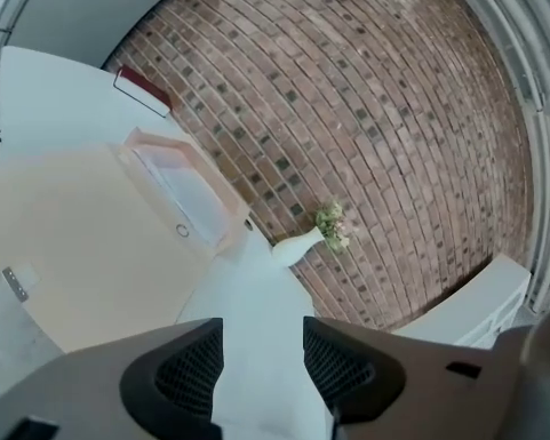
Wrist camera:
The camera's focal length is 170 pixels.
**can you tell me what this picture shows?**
a tilted wide-angle view from a gripper with two dark jaws, looking over a white surface with a big pale beige box-like object and a few other items in front of a brick wall.

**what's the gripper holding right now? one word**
nothing

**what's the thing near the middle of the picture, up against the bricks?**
a white vase with flowers

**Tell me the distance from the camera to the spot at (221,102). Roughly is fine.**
64 centimeters

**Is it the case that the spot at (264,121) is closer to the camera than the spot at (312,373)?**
No

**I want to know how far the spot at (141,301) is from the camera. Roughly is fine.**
18 centimeters

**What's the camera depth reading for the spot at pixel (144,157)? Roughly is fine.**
35 centimeters

